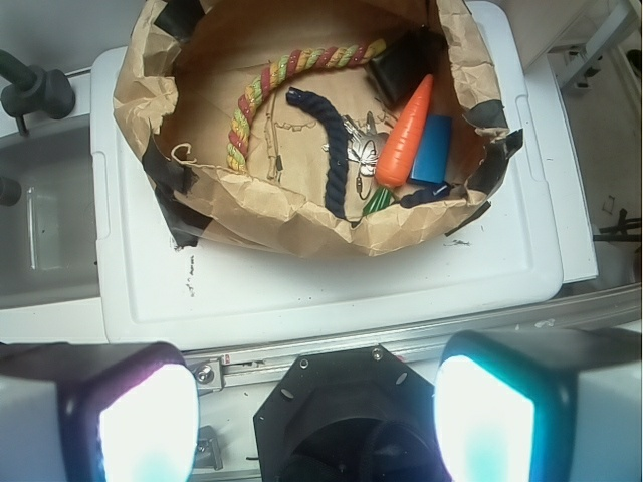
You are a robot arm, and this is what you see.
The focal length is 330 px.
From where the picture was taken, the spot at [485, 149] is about 200 millimeters away.
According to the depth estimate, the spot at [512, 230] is 291 millimeters from the camera.
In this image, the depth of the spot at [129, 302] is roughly 305 millimeters.
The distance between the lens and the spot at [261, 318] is 297 millimeters.
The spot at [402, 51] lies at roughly 274 millimeters from the camera.
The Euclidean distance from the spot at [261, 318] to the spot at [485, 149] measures 219 millimeters.
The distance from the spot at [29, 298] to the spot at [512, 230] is 471 millimeters.
